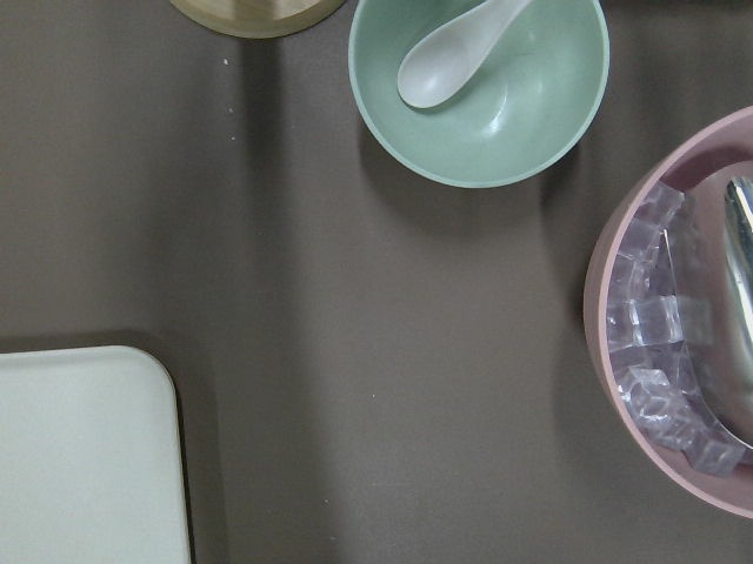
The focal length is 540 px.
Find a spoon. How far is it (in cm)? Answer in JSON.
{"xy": [440, 66], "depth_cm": 31.7}
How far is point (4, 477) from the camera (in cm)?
34.7
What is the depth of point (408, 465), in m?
0.35
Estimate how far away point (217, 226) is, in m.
0.34
